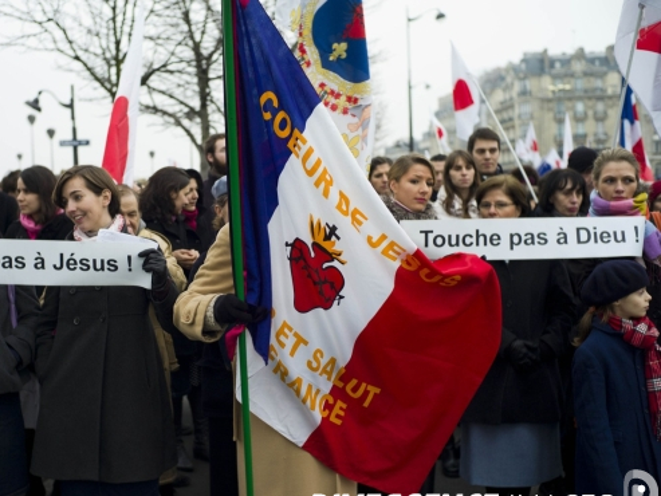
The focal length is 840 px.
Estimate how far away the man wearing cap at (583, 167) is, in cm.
656.6
